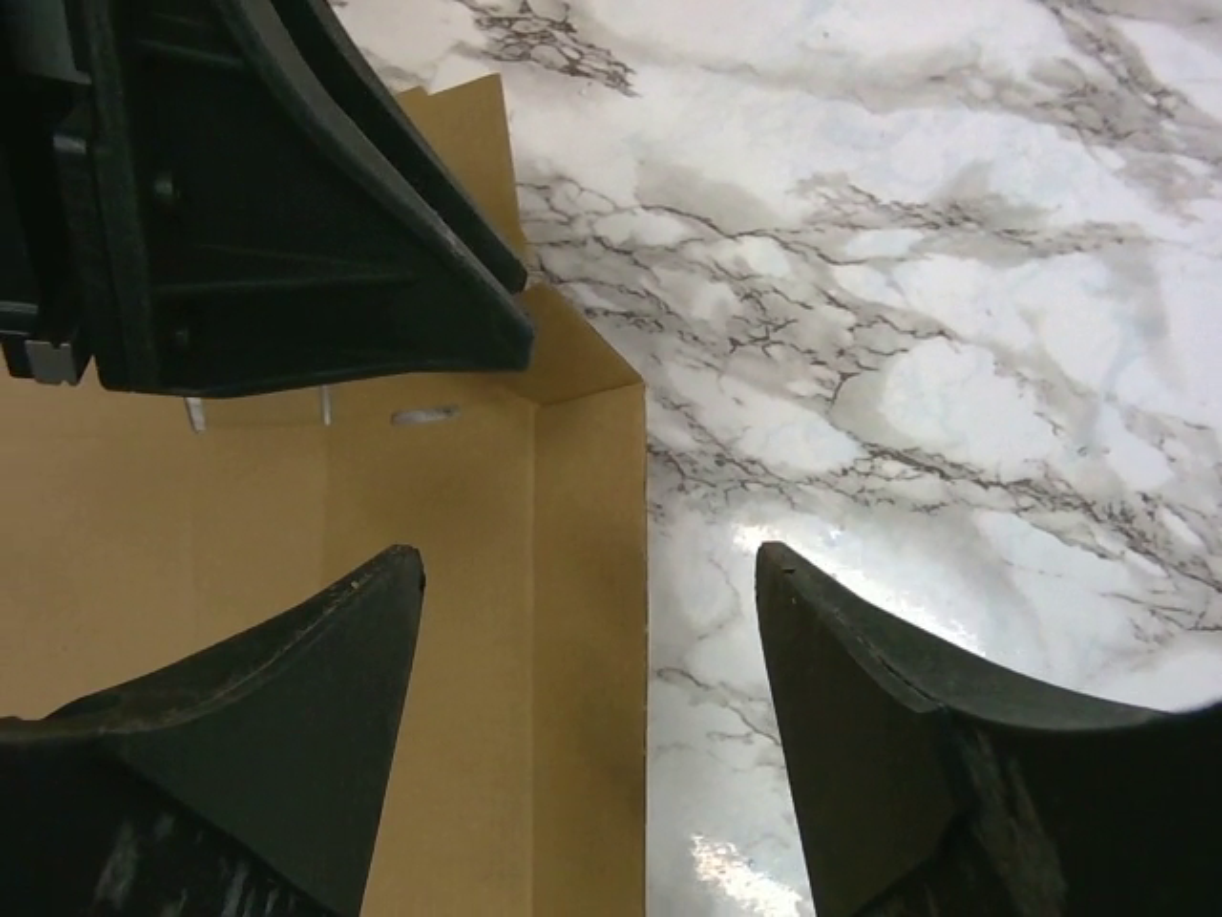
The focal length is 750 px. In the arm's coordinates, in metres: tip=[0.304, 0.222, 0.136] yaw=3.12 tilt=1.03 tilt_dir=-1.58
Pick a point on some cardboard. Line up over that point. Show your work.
Cardboard: at (159, 535)
Going straight down, the gripper lands at: (607, 570)
Error right in the image ≈ -0.166 m
Error up in the image ≈ 0.015 m
Image right, in the arm's axes = (cos(yaw), sin(yaw)) = (cos(3.12), sin(3.12)) = (-1.000, 0.022)
Image up, in the arm's axes = (-sin(yaw), cos(yaw)) = (-0.022, -1.000)
Move = error right * image right + error up * image up = -0.166 * (-1.000, 0.022) + 0.015 * (-0.022, -1.000) = (0.166, -0.019) m
New position = tip + move = (0.304, 0.222) + (0.166, -0.019) = (0.470, 0.203) m
Distance to move = sqrt(0.166^2 + (-0.019)^2) = 0.167 m
Already lined up (within 0.02 m)? 0.167 >= 0.02, so no
